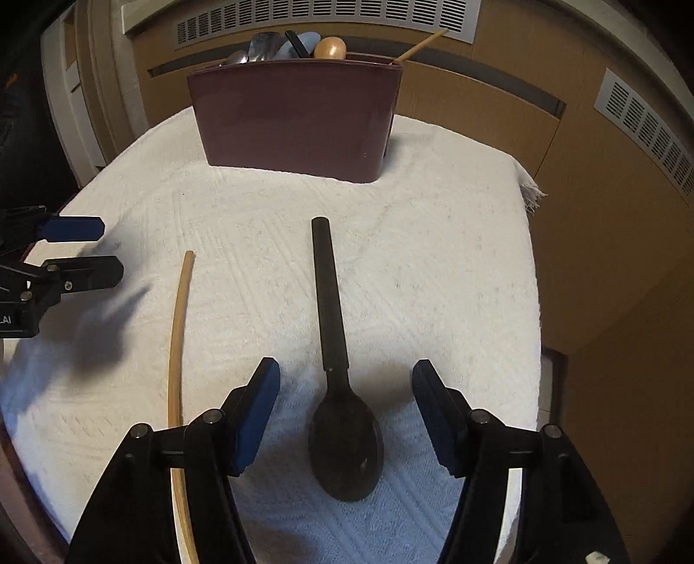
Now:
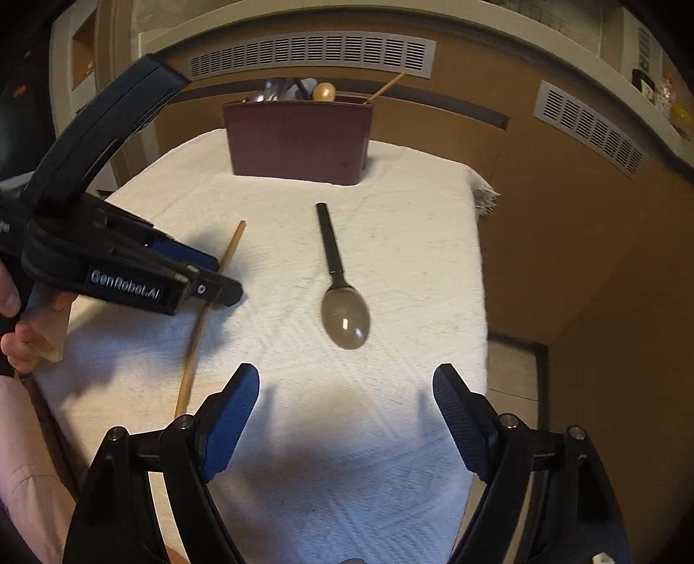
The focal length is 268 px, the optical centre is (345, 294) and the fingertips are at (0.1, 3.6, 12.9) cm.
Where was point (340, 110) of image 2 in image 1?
[352, 72]
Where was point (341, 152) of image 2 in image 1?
[354, 133]
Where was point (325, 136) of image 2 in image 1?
[329, 111]
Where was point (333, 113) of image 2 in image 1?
[343, 75]
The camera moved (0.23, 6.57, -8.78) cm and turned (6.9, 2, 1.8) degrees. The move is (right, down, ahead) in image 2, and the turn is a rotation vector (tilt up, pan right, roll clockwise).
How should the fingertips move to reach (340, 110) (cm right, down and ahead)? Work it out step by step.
In image 1: (352, 72)
Lens distortion: too large to triangulate
Depth: about 23.6 cm
Right of the camera: about -0.6 cm
Down from the camera: about -19.6 cm
Offset = (right, down, depth) - fingertips = (-0.6, -19.6, 23.6) - (0.1, 3.6, 12.9) = (-0.7, -23.2, 10.7) cm
Between the fingers? no
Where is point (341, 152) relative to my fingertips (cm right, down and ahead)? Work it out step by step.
In image 1: (354, 133)
Lens distortion: too large to triangulate
Depth: about 27.6 cm
Right of the camera: about -0.5 cm
Down from the camera: about -16.3 cm
Offset = (right, down, depth) - fingertips = (-0.5, -16.3, 27.6) - (0.1, 3.6, 12.9) = (-0.6, -19.9, 14.7) cm
Between the fingers? no
